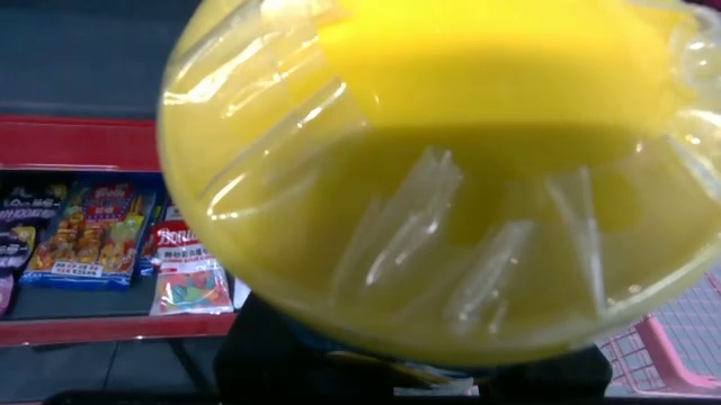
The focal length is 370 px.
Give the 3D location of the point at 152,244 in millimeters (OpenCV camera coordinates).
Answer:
(-355, 70, 637)

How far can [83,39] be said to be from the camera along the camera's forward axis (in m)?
0.328

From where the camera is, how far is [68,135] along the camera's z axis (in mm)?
266

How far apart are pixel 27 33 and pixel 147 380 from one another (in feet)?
2.747

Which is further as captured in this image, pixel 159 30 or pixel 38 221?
pixel 38 221

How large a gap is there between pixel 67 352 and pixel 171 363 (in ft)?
0.811

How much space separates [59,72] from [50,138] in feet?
0.224

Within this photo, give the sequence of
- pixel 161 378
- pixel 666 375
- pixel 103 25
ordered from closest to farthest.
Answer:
pixel 103 25 < pixel 666 375 < pixel 161 378

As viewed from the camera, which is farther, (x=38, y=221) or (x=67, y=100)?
(x=38, y=221)

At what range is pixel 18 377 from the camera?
2.843 ft

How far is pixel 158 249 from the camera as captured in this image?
624 millimetres

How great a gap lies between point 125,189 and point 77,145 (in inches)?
18.54

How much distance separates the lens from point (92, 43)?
0.325 metres

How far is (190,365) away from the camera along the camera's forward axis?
0.923 meters

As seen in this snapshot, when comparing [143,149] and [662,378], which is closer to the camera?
[143,149]

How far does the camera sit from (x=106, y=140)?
0.270m

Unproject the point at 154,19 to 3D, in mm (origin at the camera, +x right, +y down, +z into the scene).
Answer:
(-200, -181, 362)

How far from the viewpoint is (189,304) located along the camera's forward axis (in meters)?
0.602

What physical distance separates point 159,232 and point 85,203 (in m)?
0.153

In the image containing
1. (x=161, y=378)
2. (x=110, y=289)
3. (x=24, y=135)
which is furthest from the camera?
(x=161, y=378)

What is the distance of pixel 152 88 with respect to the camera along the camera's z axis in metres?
0.292

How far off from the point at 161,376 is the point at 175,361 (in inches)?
1.61

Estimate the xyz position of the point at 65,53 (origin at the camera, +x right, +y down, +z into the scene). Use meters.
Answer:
(-0.248, -0.128, 0.312)
